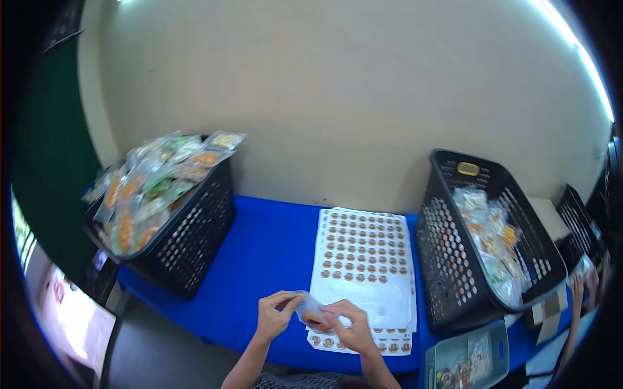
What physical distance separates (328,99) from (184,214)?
1.955 ft

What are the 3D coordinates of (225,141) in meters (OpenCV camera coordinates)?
(-0.296, -0.154, 0.592)

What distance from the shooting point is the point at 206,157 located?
0.522 m

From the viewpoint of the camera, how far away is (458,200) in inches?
24.42

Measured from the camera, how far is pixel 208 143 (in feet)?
1.991

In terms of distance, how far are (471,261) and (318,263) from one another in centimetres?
47.9

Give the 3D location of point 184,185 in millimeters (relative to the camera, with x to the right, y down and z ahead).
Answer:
(-357, -7, 453)

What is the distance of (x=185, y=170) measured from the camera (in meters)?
0.475

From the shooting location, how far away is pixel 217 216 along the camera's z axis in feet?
1.940

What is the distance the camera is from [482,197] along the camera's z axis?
588 millimetres

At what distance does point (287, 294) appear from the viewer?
301 mm

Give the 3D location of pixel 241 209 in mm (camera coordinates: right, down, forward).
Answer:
(-323, 92, 816)

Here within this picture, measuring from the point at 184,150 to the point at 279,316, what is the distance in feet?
1.892

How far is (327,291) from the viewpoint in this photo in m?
0.559

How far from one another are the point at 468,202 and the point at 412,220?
0.856 ft

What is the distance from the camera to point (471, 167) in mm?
573
